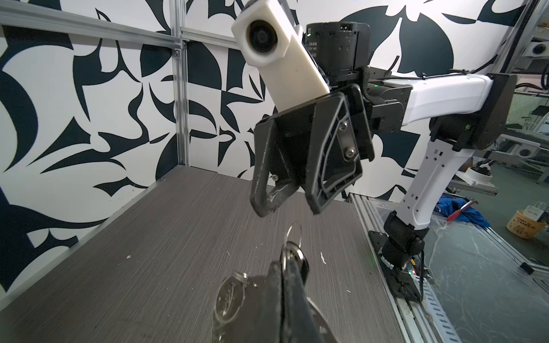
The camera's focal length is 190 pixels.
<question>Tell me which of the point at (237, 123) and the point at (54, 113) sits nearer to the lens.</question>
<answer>The point at (54, 113)</answer>
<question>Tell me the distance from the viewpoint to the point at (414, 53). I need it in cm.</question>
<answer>About 61.0 cm</answer>
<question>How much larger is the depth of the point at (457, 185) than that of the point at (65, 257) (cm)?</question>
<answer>About 71.1 cm</answer>
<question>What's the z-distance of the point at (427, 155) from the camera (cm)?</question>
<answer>About 42.5 cm</answer>
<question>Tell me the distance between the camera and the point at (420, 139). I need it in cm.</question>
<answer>About 71.8 cm</answer>
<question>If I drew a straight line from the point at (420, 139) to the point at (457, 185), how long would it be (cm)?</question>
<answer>About 66.6 cm</answer>
